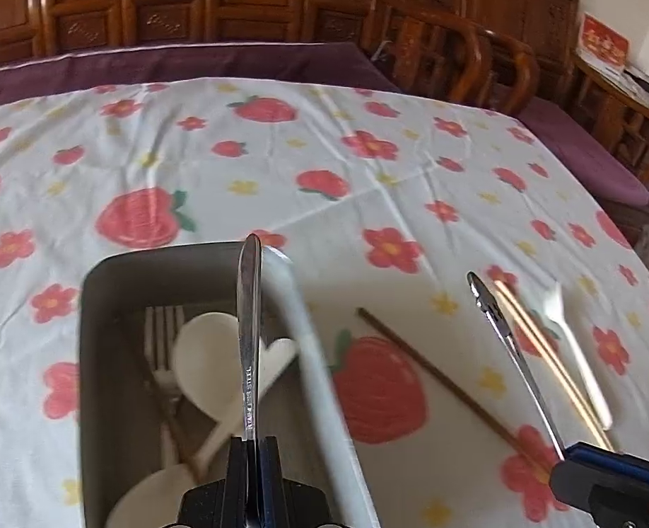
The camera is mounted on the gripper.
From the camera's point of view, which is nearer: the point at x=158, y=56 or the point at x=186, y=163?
The point at x=186, y=163.
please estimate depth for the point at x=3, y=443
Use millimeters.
183 mm.
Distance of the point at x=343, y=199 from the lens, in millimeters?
407 mm.
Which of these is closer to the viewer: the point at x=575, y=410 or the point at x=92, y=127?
The point at x=575, y=410.
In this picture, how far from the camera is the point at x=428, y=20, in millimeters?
845 mm.
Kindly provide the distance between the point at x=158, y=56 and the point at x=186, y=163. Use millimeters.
701 mm.
